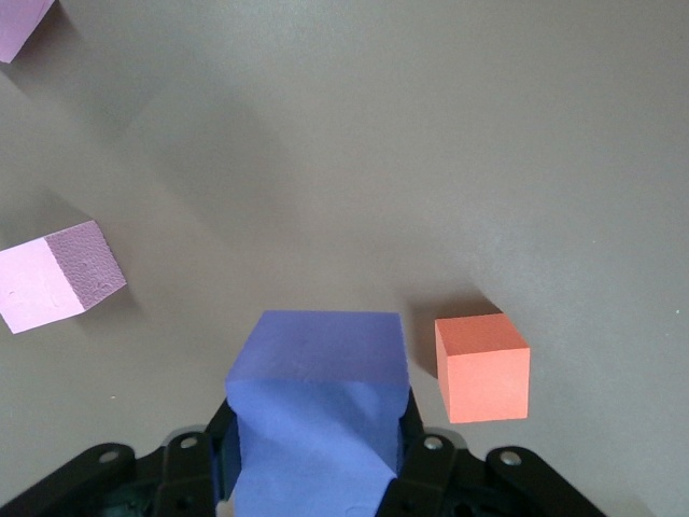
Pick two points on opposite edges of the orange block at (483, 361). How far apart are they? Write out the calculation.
True span ≈ 8.2 cm
Endpoints: (480, 316), (488, 420)
Span in the image = sqrt((488 - 480)^2 + (420 - 316)^2) = 104 px
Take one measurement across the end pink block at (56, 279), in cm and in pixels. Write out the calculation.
True span ≈ 5.8 cm
Endpoints: (42, 238), (69, 315)
Span in the image = sqrt((69 - 42)^2 + (315 - 238)^2) = 82 px
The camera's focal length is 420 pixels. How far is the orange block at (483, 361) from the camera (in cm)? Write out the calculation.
Depth = focal length * true span / span in the image = 420 * 8.2 / 104 = 33.1 cm
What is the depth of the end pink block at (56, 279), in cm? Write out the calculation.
Depth = focal length * true span / span in the image = 420 * 5.8 / 82 = 29.7 cm
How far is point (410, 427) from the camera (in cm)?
12.7
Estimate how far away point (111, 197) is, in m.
0.338
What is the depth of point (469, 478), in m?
0.107
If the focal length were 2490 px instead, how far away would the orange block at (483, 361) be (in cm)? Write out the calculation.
Depth = focal length * true span / span in the image = 2490 * 8.2 / 104 = 196.3 cm
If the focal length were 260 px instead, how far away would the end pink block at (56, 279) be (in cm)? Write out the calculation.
Depth = focal length * true span / span in the image = 260 * 5.8 / 82 = 18.4 cm
